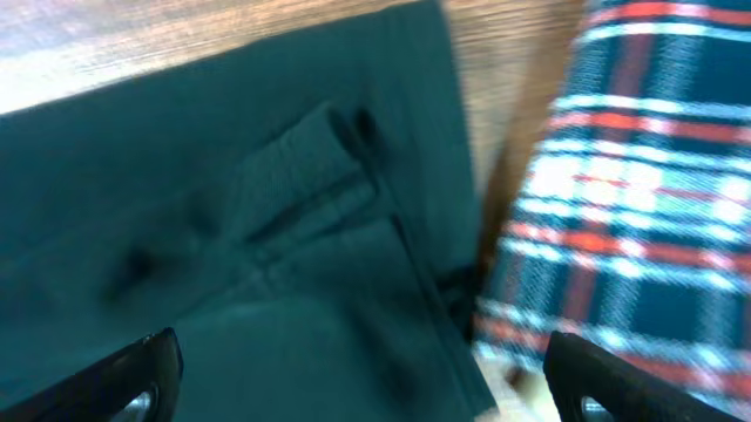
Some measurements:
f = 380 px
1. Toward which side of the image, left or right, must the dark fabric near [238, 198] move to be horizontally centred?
Right.
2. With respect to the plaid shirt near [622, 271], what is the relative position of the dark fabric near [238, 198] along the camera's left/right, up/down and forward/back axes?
Left by 13.0 centimeters; up by 2.4 centimeters; forward by 3.5 centimeters.
